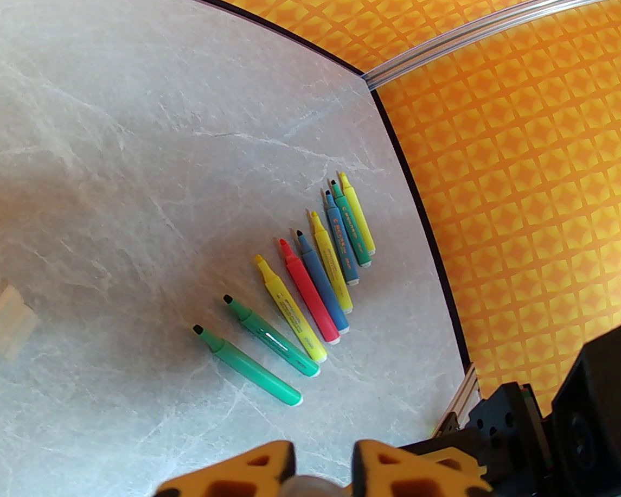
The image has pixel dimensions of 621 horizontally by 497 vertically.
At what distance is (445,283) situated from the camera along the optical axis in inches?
29.93

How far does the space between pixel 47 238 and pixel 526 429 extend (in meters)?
0.29

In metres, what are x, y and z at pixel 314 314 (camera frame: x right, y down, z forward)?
(0.005, 0.067, 0.369)

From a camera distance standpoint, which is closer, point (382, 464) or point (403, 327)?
point (382, 464)

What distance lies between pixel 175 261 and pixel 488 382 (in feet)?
2.56

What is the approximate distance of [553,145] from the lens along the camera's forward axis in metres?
0.61

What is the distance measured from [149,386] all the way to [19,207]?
0.15 m

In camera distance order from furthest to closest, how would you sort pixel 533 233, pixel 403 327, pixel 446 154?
1. pixel 446 154
2. pixel 533 233
3. pixel 403 327

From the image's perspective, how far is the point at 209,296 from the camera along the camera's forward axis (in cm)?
28.6

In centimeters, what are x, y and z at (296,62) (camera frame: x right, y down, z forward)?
(-2.3, -30.2, 53.5)

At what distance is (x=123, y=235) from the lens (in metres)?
0.24

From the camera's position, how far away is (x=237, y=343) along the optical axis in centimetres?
29.2

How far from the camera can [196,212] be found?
30.1 centimetres

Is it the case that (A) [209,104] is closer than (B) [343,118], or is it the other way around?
(A) [209,104]

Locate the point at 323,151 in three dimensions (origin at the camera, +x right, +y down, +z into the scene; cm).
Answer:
(1.8, -13.7, 50.2)

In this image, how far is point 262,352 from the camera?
31.0 centimetres

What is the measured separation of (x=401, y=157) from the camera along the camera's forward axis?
2.577 ft

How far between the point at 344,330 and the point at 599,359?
339 millimetres

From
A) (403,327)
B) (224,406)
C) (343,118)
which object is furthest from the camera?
(343,118)

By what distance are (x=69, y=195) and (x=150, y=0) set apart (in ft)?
0.92

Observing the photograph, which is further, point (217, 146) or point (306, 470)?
point (217, 146)

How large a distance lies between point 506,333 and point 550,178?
35.9 cm

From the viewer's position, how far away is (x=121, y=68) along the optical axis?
0.888 ft
